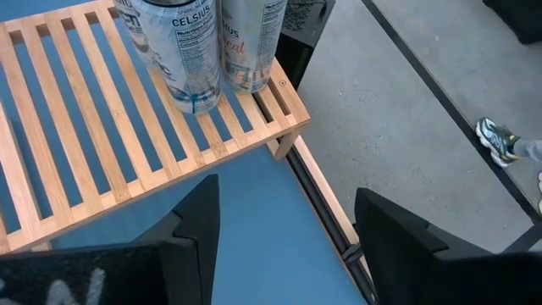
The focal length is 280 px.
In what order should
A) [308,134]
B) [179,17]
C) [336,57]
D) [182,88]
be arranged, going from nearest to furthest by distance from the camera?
[179,17] → [182,88] → [308,134] → [336,57]

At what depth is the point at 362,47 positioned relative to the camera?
1.672 metres

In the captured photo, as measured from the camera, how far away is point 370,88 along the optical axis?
5.173ft

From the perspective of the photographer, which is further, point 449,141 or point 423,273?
point 449,141

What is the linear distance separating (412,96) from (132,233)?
5.387ft

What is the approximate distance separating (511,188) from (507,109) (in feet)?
1.702

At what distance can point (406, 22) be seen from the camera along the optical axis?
1.796m

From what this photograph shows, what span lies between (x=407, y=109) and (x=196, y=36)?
1608 millimetres

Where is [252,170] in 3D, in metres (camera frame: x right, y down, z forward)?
(-0.037, 0.029, 0.473)

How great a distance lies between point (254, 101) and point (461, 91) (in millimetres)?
1818

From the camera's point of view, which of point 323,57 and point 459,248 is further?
point 323,57

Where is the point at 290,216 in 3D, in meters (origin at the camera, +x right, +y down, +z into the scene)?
(0.027, 0.104, 0.456)

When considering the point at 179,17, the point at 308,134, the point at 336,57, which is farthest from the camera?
the point at 336,57

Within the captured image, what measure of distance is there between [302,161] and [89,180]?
0.315 m

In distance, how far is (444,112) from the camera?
1.605 metres

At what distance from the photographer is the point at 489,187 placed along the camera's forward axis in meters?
1.483

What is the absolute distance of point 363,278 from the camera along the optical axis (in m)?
0.426

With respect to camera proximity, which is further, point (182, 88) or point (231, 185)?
point (231, 185)

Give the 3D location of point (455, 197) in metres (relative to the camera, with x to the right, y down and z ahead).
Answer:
(0.952, 0.230, 1.430)

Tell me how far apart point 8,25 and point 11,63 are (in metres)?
0.052

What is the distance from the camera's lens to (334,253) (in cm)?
44.5

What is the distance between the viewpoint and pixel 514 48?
6.126 feet

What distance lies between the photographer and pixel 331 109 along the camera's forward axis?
1489 millimetres
